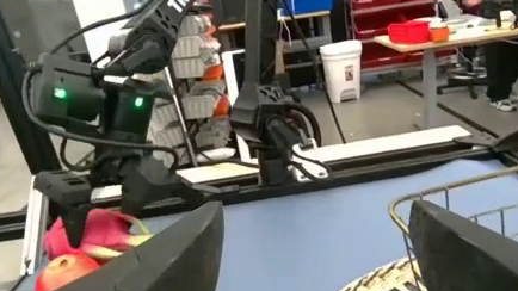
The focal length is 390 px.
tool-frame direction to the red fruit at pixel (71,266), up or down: down
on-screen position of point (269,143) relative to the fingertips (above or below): above
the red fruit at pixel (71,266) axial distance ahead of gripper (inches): 9.8
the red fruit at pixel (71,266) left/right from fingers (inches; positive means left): +9.4
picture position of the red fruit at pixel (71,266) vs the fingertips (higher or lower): lower
